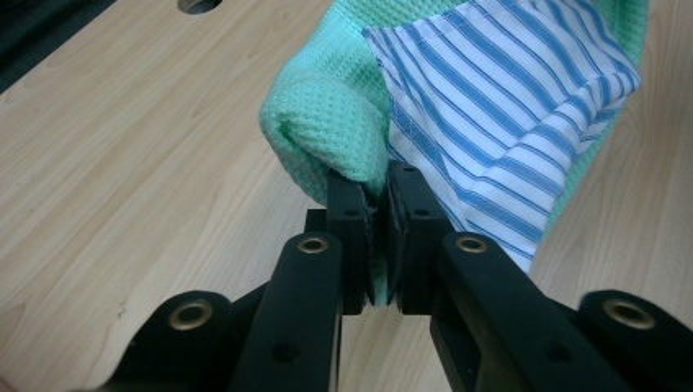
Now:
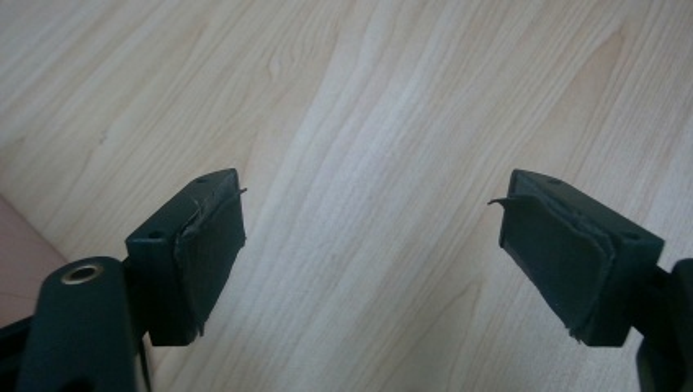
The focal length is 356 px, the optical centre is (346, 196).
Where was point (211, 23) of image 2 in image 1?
[227, 185]
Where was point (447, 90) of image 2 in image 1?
hidden
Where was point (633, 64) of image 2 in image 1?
[595, 272]
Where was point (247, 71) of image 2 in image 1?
[270, 245]
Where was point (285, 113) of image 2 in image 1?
hidden
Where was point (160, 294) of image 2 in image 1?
on the gripper
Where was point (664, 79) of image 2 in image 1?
[618, 289]
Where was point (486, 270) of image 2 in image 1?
out of view
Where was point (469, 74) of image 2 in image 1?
hidden
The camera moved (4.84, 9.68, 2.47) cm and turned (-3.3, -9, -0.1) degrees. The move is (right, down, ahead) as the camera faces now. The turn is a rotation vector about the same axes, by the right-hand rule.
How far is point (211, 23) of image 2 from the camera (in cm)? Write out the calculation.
Same point in image 1: (227, 185)
Lens distortion: small
Without the rotation = (227, 185) rotated by (3.3, 9, 0.1) degrees = (286, 165)
Parallax in y = 165 - 23 = 142 px
Pixels from centre = 165 - 196 = -31 px
Depth = (focal length * move down - pixels from centre * move ahead) / parallax = (356 * 9.68 - (-31) * 2.47) / 142 = (3446.08 - (-76.57)) / 142 = 3522.65 / 142 = 24.8 cm
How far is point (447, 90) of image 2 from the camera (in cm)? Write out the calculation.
Same point in image 1: hidden, so can't triangulate
Depth ~ 18.1 cm
